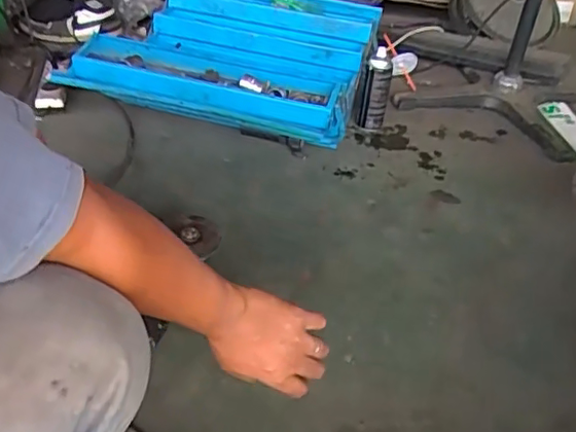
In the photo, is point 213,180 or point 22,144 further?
point 213,180

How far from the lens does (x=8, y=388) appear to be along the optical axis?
1.043 ft

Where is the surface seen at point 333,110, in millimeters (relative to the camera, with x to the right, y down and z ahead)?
(88, -203, 1161)

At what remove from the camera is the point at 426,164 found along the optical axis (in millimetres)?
1309

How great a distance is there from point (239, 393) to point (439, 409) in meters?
0.267

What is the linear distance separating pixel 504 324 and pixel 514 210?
27.9 cm

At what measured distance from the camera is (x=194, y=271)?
47.7 centimetres

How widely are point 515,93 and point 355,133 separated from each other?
465 millimetres

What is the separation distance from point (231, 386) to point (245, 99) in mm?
545

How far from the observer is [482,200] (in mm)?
1171

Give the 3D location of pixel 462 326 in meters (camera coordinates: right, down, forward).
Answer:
(0.268, 0.170, 0.928)

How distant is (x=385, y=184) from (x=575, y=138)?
570 millimetres

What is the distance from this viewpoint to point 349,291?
0.989 meters

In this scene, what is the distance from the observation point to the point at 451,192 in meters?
1.212

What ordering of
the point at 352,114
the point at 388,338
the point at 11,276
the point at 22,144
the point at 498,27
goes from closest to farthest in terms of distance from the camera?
1. the point at 22,144
2. the point at 11,276
3. the point at 388,338
4. the point at 352,114
5. the point at 498,27

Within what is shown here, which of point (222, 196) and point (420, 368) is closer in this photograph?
point (420, 368)

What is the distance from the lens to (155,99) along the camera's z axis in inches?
46.28

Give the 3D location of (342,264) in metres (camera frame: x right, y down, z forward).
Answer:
(0.092, 0.084, 1.032)

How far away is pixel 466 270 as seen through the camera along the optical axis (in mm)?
1029

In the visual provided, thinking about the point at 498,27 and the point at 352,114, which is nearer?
the point at 352,114

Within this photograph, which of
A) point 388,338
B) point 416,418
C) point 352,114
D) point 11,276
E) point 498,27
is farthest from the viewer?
point 498,27

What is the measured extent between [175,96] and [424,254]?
1.800 feet

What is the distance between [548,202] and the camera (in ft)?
3.718
